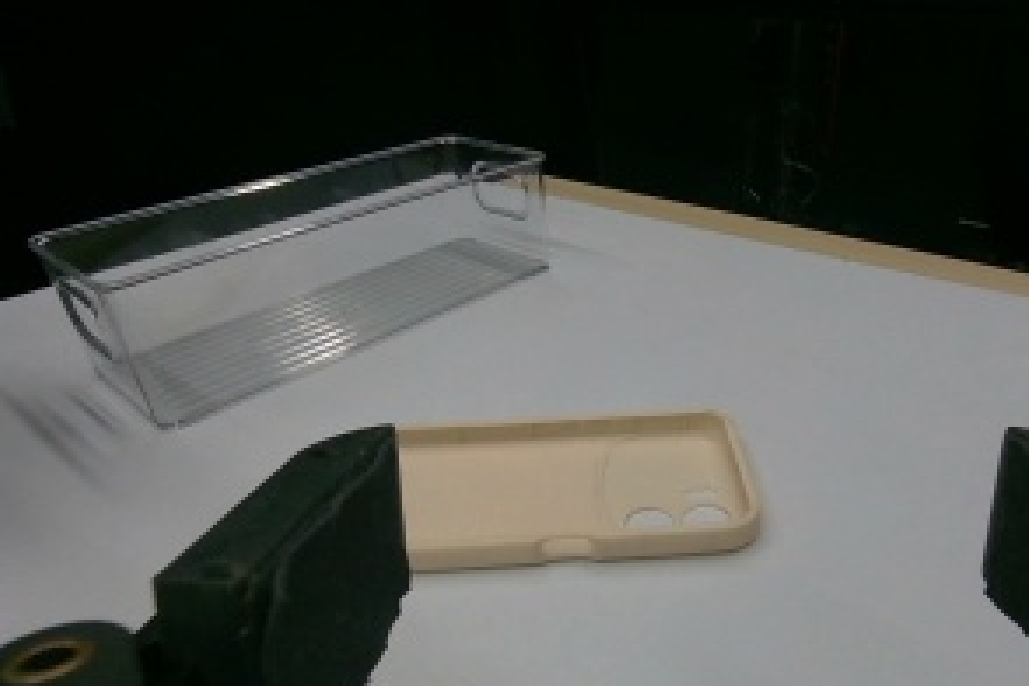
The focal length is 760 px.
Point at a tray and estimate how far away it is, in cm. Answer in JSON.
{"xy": [236, 285], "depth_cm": 35.5}
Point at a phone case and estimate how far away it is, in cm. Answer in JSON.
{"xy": [586, 488], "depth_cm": 30.2}
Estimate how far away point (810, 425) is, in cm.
33.6
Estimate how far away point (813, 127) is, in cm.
203.0
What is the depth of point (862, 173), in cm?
197.8
